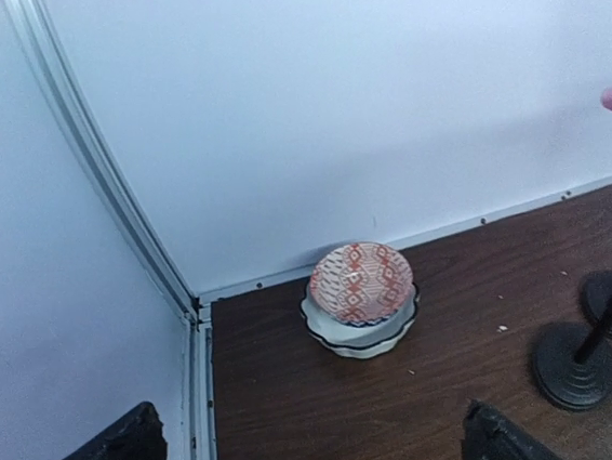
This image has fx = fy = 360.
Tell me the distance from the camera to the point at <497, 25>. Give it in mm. 370 millimetres
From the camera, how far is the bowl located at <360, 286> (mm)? 457 millimetres
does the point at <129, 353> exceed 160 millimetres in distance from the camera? Yes
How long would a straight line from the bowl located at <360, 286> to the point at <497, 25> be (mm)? 385 millimetres
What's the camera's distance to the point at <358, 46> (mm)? 371 millimetres
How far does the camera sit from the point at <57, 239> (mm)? 287 millimetres
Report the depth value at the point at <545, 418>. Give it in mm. 289 millimetres
